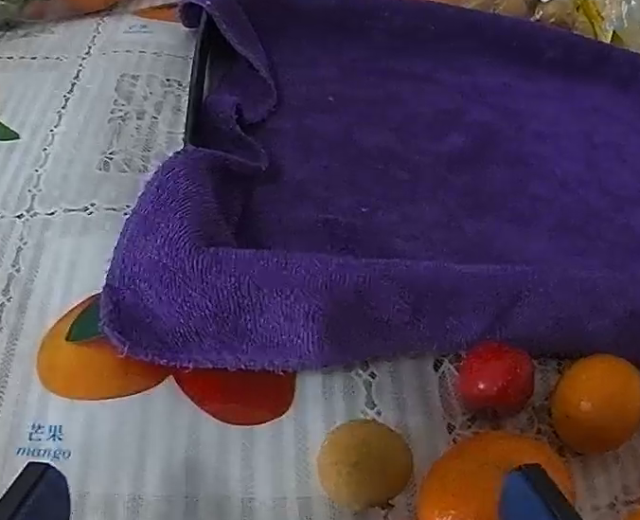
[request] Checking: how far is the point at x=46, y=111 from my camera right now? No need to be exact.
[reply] Roughly 25 cm from the viewpoint.
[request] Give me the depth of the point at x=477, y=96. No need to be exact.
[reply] Around 30 cm.
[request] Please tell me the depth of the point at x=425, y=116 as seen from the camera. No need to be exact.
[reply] 28 cm.
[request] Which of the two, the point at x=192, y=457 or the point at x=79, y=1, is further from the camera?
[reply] That's the point at x=79, y=1.
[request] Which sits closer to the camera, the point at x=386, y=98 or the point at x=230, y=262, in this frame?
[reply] I'd say the point at x=230, y=262.
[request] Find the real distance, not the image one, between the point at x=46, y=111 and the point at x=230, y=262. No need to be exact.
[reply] ~16 cm
